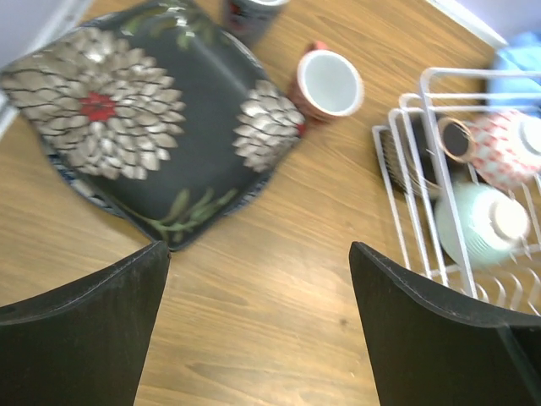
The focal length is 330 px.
Input: What's the camera's distance to the spot at pixel (24, 139)?
A: 30.5 cm
B: 10.5 cm
C: 21.4 cm
D: 15.0 cm
Output: A
Input: the spot at pixel (21, 135) further than 50 cm from cam
A: Yes
B: No
Output: B
Input: Camera-wise, the spot at pixel (493, 173) or the spot at pixel (333, 102), which is closer?
A: the spot at pixel (493, 173)
B: the spot at pixel (333, 102)
Output: B
Input: Compute the norm of the vector from the spot at pixel (24, 139) to the spot at pixel (407, 266).
A: 22.1 cm
B: 43.8 cm
Output: B
Input: Is the spot at pixel (407, 266) less than 20 cm from the camera?
A: No
B: Yes
Output: A
Input: What is the distance between the camera and the spot at pixel (491, 41)?
A: 28.3 cm
B: 14.5 cm
C: 7.5 cm
D: 55.2 cm
Output: D
Input: How far away does the spot at pixel (131, 192) sit from the point where this was shot?
A: 76.5 cm
B: 26.4 cm
C: 44.9 cm
Output: B
